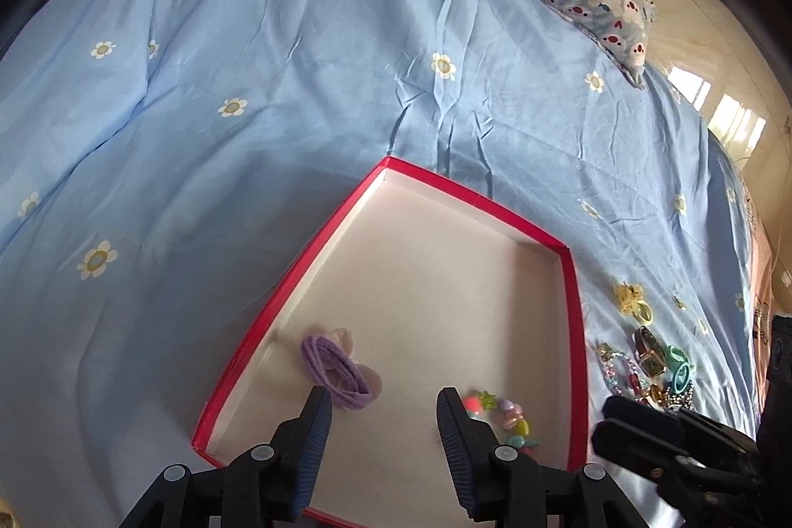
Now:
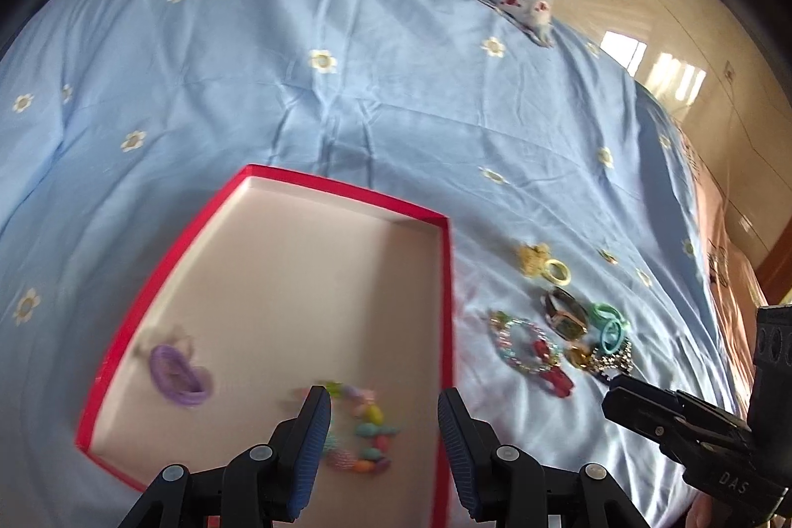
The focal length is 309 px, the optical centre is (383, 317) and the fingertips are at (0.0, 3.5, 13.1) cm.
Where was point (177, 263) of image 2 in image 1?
[323, 247]
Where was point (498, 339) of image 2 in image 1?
[604, 369]
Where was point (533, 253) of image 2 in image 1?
[629, 292]
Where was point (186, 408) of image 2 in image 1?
[349, 410]
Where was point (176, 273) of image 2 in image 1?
[320, 258]
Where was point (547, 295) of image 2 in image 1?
[636, 333]
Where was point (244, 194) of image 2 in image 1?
[380, 186]
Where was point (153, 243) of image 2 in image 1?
[275, 217]
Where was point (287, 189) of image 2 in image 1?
[422, 190]
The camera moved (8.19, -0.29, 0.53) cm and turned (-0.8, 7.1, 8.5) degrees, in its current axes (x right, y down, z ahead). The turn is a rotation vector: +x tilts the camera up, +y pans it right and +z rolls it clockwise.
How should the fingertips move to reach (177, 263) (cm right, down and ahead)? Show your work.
Match in image 1: (323, 247)
Lens distortion: too large to triangulate
Depth: about 19.0 cm
Right of the camera: about -15.4 cm
Down from the camera: about -4.1 cm
Offset = (right, down, depth) - fingertips = (-15.4, -4.1, 19.0) - (0.0, 3.5, 13.1) = (-15.4, -7.6, 5.9) cm
Between the fingers? no
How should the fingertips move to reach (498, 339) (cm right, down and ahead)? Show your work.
Match in image 1: (604, 369)
Lens distortion: too large to triangulate
Depth: about 24.7 cm
Right of the camera: about 9.6 cm
Down from the camera: about 1.9 cm
Offset = (right, down, depth) - fingertips = (9.6, 1.9, 24.7) - (0.0, 3.5, 13.1) = (9.6, -1.6, 11.6) cm
Between the fingers? no
